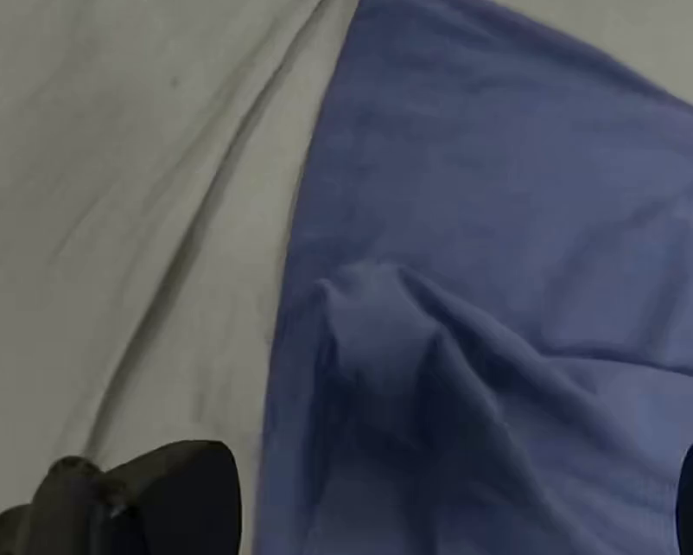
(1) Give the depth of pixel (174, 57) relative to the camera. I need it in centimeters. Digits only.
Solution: 18
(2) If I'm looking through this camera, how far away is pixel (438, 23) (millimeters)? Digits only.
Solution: 218
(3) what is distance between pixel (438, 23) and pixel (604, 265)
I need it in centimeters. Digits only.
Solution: 14
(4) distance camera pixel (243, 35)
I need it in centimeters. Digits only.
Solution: 19
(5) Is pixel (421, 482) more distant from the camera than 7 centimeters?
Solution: yes
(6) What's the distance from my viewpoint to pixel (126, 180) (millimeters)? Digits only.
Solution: 164
